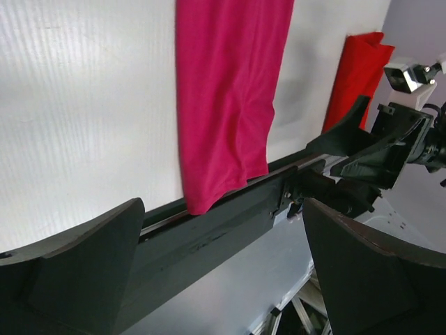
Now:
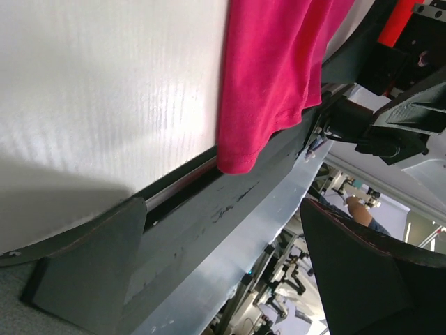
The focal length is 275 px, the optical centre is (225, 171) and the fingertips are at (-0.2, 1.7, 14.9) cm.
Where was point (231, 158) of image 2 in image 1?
[192, 204]
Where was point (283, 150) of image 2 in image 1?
[255, 209]
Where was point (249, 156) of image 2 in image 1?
[200, 202]
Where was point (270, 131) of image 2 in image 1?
[222, 190]
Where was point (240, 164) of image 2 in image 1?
[198, 207]
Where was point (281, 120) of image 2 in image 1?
[230, 184]
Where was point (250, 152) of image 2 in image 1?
[202, 200]
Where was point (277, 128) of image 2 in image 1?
[228, 189]
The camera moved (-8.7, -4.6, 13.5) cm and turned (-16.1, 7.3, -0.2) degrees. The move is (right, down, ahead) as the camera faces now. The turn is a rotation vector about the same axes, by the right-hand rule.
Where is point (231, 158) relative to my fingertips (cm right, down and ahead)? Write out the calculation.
Match in image 1: (192, 204)
Lens distortion: small
With the camera's turn undone = (192, 204) rotated by (16.1, -7.3, 0.2) degrees = (155, 126)
Disparity in x = 155 - 231 = -76 px
Pixels from centre = 155 - 225 = -70 px
Depth = (focal length * move right - pixels from centre * move ahead) / disparity = (275 * (-8.7) - (-70) * 13.5) / (-76) = (-2392.5 - (-945)) / (-76) = -1447.5 / (-76) = 19.0 cm
Right of the camera = (x - centre x) * depth / focal length = (231 - 225) * 19.0 / 275 = 0.4 cm
Down from the camera = (y - centre y) * depth / focal length = (158 - 171) * 19.0 / 275 = -0.9 cm
From the fingertips = (right, down, depth) - fingertips = (0.4, -0.9, 19.0) - (-0.2, 1.7, 14.9) = (0.6, -2.6, 4.1) cm
Between the fingers? no
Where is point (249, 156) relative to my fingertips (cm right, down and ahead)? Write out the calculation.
Match in image 1: (200, 202)
Lens distortion: small
With the camera's turn undone = (200, 202) rotated by (16.1, -7.3, 0.2) degrees = (164, 124)
Disparity in x = 164 - 249 = -85 px
Pixels from centre = 164 - 225 = -61 px
Depth = (focal length * move right - pixels from centre * move ahead) / disparity = (275 * (-8.7) - (-61) * 13.5) / (-85) = (-2392.5 - (-823.5)) / (-85) = -1569 / (-85) = 18.5 cm
Right of the camera = (x - centre x) * depth / focal length = (249 - 225) * 18.5 / 275 = 1.6 cm
Down from the camera = (y - centre y) * depth / focal length = (156 - 171) * 18.5 / 275 = -1.0 cm
From the fingertips = (right, down, depth) - fingertips = (1.6, -1.0, 18.5) - (-0.2, 1.7, 14.9) = (1.8, -2.7, 3.6) cm
Between the fingers? no
